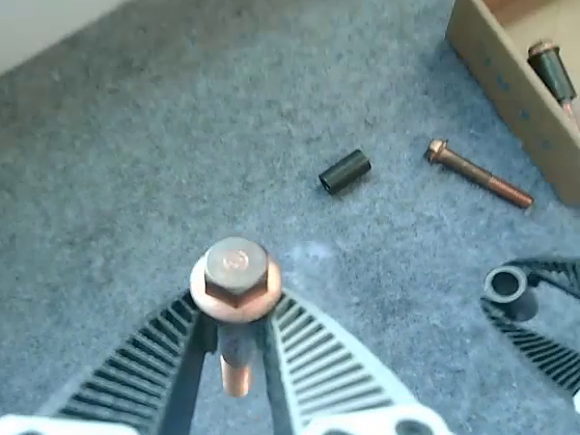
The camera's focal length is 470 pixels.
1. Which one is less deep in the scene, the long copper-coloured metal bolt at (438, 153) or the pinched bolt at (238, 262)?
The pinched bolt
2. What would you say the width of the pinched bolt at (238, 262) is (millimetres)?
Around 15 mm
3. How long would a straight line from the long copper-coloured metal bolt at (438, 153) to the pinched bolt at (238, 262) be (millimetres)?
Around 253 mm
